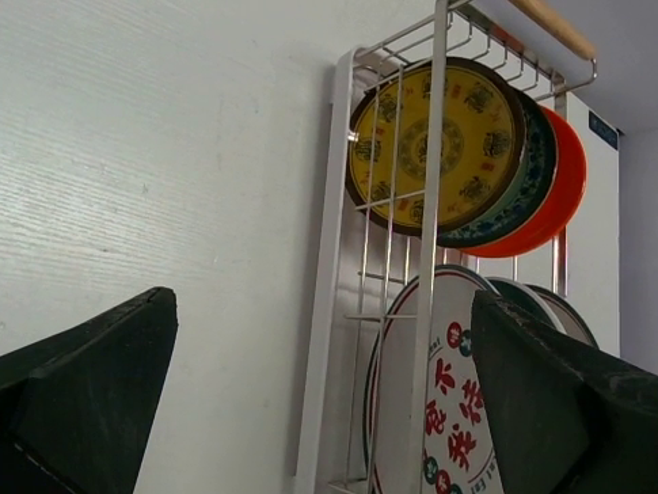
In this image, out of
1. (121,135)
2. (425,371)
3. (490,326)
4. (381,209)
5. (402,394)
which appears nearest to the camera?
(490,326)

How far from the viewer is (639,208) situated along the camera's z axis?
0.91 metres

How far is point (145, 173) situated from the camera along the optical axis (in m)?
0.38

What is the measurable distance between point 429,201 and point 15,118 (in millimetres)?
270

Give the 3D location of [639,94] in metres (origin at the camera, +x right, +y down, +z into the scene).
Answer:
(0.491, -0.241, 0.820)

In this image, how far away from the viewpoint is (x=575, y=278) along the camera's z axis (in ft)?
2.52

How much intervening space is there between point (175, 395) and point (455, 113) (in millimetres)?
305

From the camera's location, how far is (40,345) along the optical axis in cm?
10.1

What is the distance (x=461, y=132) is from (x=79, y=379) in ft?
1.24

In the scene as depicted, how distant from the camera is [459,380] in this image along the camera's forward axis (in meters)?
0.36

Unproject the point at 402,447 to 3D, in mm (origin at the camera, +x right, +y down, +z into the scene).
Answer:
(53, 144, 383)

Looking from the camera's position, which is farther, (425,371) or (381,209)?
(381,209)

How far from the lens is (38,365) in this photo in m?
0.09

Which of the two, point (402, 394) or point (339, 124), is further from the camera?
point (339, 124)

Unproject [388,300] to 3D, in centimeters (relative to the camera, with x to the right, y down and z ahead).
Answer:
(5.7, 5.1, 50.8)

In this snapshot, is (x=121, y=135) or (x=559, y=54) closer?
(x=121, y=135)

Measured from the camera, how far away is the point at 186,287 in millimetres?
395

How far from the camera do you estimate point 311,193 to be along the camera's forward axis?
47.6cm

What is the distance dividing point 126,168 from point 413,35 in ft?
1.18

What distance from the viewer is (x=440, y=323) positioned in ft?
1.24

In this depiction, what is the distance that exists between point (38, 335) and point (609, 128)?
2.983 feet

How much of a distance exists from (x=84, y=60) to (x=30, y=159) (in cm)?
7.9

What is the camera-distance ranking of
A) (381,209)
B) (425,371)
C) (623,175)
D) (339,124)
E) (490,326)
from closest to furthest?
1. (490,326)
2. (425,371)
3. (381,209)
4. (339,124)
5. (623,175)
